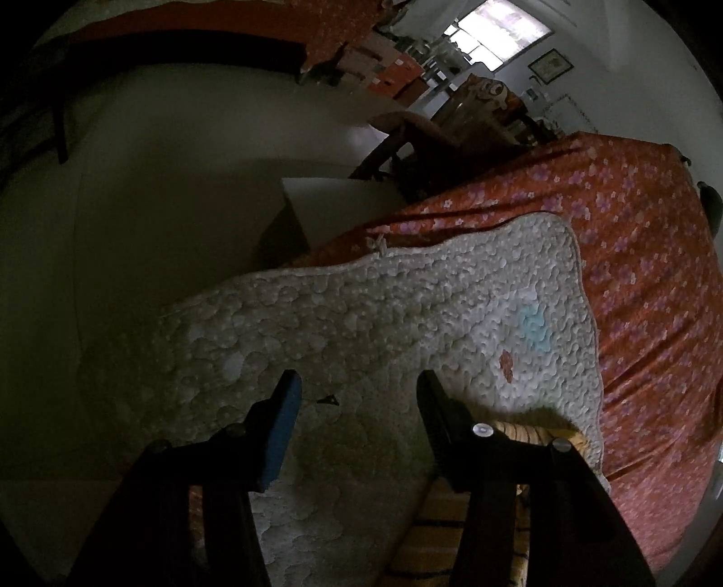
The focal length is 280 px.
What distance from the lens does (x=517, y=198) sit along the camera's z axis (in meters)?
0.34

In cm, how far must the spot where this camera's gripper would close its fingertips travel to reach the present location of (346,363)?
5.4

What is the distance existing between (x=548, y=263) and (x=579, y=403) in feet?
0.86

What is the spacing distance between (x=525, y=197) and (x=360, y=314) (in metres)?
0.32

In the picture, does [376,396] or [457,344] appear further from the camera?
[457,344]

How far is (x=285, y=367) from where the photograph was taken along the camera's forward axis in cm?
16.1

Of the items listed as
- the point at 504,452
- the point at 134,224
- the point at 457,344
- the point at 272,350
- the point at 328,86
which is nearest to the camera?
the point at 504,452

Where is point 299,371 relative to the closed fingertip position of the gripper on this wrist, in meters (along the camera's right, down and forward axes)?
(-0.037, 0.007, 0.033)

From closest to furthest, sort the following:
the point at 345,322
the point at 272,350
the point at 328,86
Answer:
the point at 272,350 < the point at 345,322 < the point at 328,86

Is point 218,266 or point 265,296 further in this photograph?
point 218,266

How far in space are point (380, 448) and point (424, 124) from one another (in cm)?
75.0

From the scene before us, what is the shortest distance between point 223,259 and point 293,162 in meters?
0.42

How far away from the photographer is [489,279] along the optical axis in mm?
353

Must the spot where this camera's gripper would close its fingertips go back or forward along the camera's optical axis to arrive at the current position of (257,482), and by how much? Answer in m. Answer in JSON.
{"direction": "back", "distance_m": 0.073}

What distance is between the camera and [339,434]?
0.504 feet

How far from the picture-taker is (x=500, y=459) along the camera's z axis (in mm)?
62

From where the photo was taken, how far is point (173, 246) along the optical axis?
46.7 cm

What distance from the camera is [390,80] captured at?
1442mm

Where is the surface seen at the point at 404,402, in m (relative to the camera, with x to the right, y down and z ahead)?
(0.032, 0.073, 0.192)

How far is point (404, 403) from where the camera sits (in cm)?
19.1

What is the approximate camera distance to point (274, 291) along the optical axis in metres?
0.19

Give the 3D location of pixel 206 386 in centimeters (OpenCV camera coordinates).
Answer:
(-8.6, 4.7, 13.4)

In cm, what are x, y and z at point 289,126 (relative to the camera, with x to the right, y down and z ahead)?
(-24.9, -62.4, 81.2)

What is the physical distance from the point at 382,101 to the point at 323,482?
1987 millimetres

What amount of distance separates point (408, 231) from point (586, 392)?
42.2cm

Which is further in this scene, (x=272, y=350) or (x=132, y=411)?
(x=272, y=350)

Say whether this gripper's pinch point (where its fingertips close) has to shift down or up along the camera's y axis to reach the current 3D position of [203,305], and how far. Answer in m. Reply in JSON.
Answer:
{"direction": "up", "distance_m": 0.033}
